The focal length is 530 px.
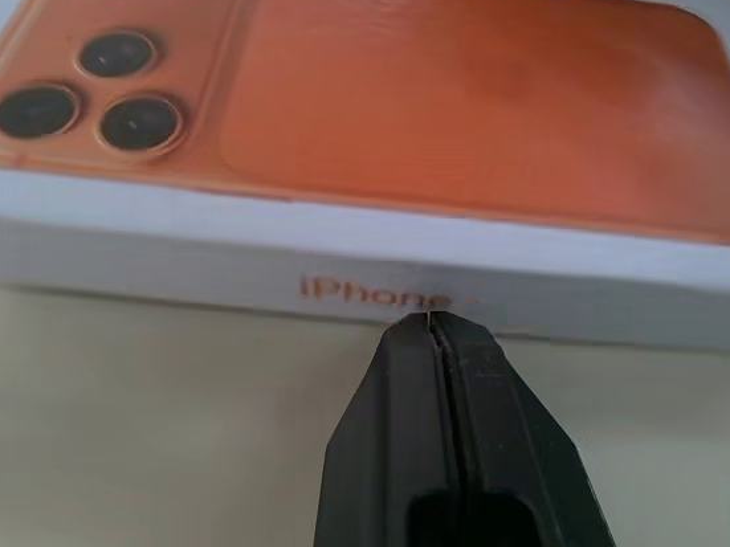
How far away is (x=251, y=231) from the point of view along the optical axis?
8.2 cm

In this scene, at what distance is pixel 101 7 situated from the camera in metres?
0.107

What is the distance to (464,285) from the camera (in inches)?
3.41

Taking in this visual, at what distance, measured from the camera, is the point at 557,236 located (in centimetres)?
8.6

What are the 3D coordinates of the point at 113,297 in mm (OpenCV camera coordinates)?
(-47, 4, 98)

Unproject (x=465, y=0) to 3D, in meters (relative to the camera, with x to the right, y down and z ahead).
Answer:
(0.022, -0.060, 0.115)

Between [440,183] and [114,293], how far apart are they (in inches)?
2.46

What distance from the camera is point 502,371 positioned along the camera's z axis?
70 mm

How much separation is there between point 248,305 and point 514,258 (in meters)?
0.048

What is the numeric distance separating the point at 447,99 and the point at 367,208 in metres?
0.031

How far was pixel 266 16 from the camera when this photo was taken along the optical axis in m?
0.108

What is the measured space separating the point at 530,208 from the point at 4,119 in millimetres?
92

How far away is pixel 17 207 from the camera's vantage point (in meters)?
0.083

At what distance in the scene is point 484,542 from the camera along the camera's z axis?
0.058 metres

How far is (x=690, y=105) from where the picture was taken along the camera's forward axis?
0.105m

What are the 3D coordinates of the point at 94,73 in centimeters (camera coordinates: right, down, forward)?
(-5.0, -3.7, 9.8)

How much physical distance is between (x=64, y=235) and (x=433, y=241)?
0.194 ft

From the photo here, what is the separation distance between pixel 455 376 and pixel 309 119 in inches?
2.11
